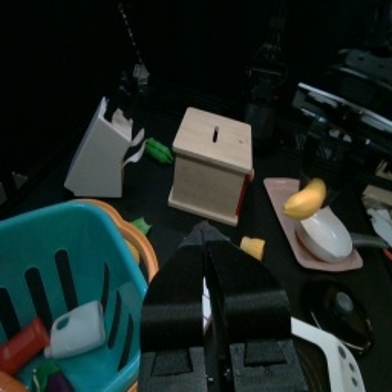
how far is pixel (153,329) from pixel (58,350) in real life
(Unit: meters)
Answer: 0.296 m
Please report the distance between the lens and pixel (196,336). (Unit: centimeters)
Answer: 6.4 cm
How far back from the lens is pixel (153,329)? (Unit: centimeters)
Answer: 6.4 cm
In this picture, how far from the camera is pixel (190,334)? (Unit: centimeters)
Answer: 6.4 cm
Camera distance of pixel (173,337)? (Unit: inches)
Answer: 2.5 in
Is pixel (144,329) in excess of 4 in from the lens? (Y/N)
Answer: N
